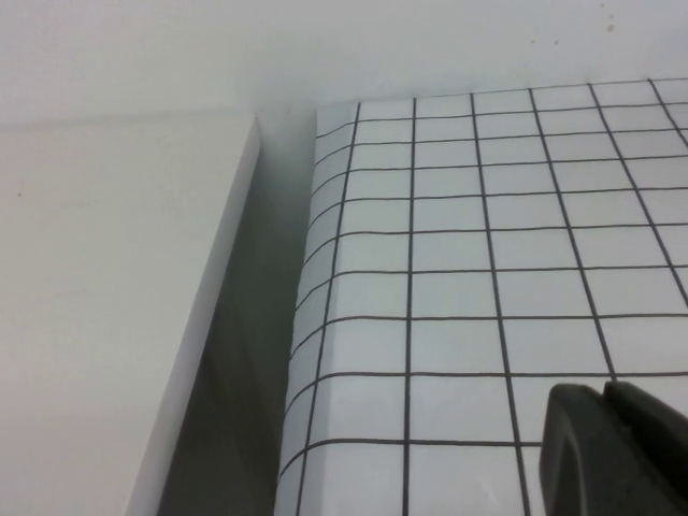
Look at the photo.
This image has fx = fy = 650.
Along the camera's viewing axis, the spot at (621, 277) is 371 millimeters out.
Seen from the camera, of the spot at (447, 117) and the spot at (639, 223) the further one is the spot at (447, 117).
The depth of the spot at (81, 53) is 573 millimeters.
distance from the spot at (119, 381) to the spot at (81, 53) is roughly 346 millimeters
